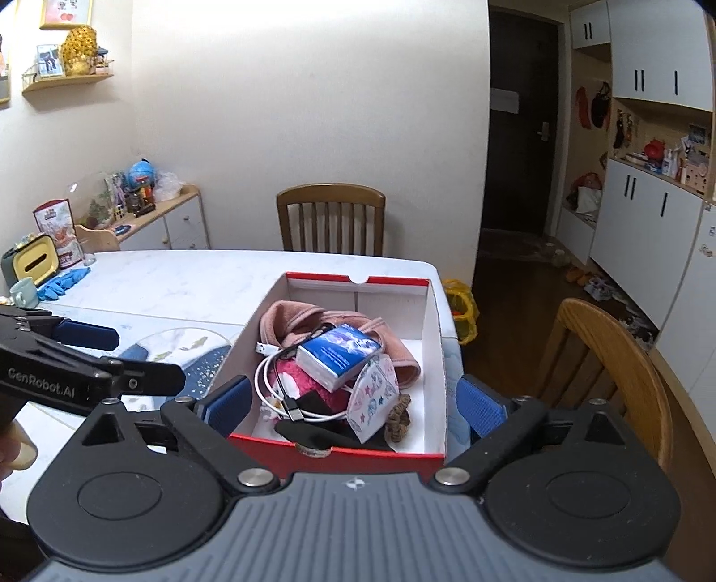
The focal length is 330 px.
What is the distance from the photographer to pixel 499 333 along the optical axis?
5.476 ft

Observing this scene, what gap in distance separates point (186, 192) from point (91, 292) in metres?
0.844

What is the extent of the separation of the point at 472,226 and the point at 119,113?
171.9cm

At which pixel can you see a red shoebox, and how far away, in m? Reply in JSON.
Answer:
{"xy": [334, 455], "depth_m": 0.232}

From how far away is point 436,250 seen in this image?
1.447 m

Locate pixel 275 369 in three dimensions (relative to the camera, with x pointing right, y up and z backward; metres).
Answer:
(-0.087, -0.069, -0.334)

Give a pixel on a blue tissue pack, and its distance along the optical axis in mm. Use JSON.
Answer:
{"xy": [339, 352], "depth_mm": 319}

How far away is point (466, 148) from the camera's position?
1191mm

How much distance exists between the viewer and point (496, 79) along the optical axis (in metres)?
2.146

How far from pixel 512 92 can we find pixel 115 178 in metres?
2.862

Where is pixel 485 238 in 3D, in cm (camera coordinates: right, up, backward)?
(106.5, 53.6, -268.3)

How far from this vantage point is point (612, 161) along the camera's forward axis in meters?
1.653

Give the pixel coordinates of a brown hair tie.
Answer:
[397,421]

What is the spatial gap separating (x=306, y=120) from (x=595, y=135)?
94.63 inches

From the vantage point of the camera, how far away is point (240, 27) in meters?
0.962

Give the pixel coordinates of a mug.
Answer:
(22,291)

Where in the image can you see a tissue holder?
[31,265]

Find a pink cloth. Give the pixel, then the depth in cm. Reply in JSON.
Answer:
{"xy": [295, 321], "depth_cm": 39.6}

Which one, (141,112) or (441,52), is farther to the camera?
(141,112)

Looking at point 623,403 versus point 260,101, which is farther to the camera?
point 260,101

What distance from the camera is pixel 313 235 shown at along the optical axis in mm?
1376

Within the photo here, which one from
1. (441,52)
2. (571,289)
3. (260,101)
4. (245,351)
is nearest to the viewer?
(245,351)

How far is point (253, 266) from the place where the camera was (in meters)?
0.722
